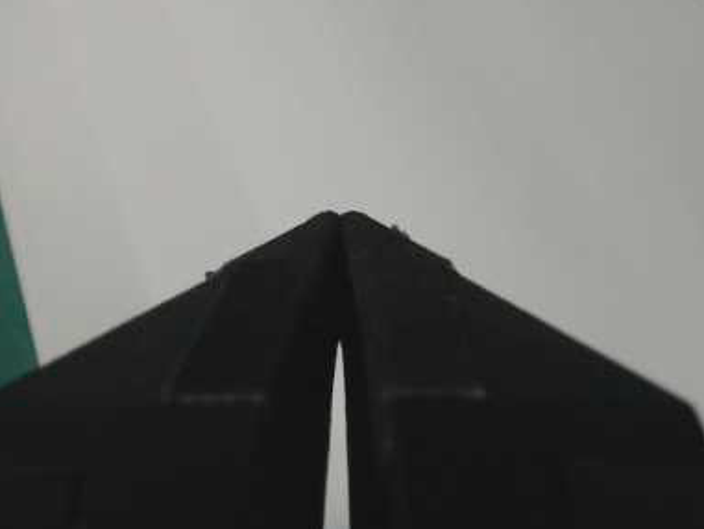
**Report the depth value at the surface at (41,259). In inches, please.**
Looking through the camera, the surface at (41,259) is about 14.4 inches away.

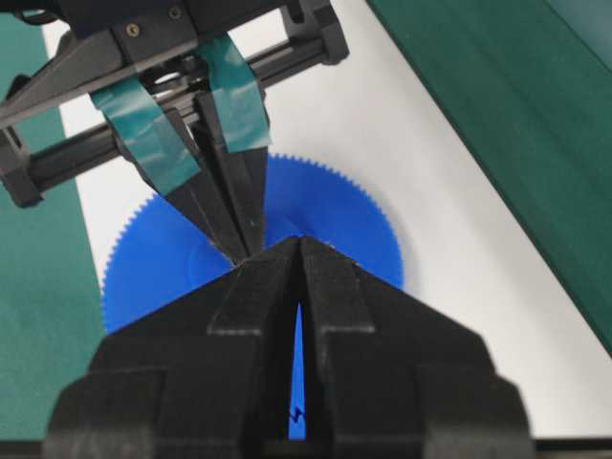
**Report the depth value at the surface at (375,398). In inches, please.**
Looking through the camera, the surface at (375,398) is about 2.8 inches away.

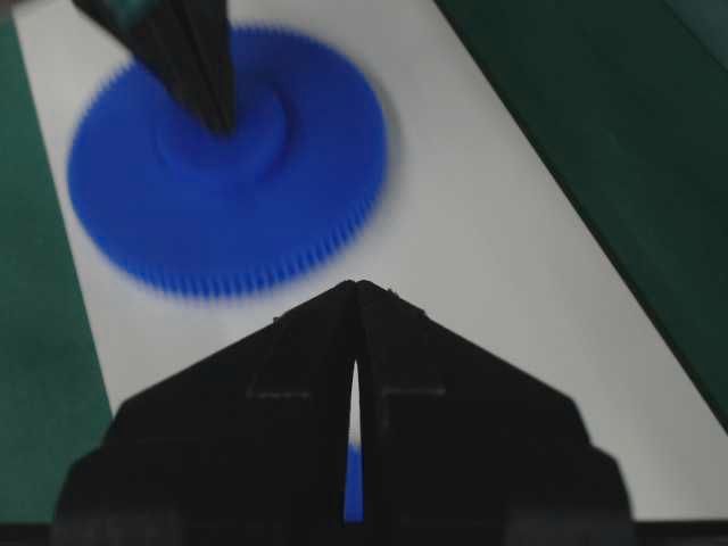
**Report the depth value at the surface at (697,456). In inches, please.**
Looking through the camera, the surface at (697,456) is about 11.4 inches away.

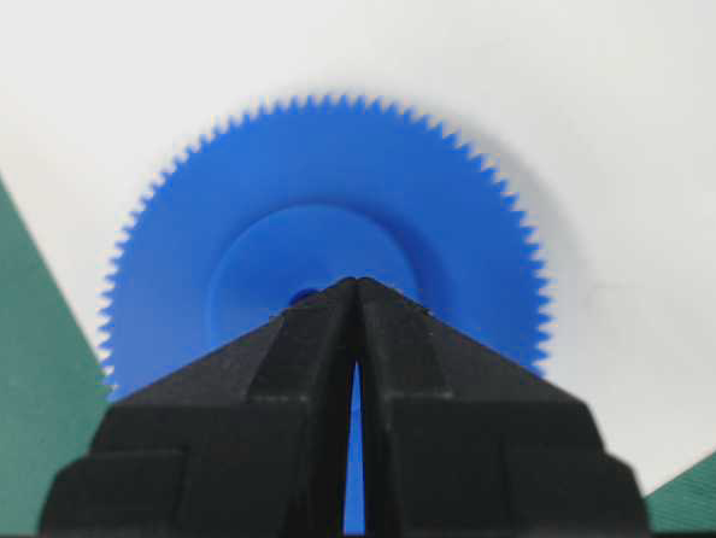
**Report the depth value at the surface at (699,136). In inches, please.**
Looking through the camera, the surface at (699,136) is about 9.1 inches away.

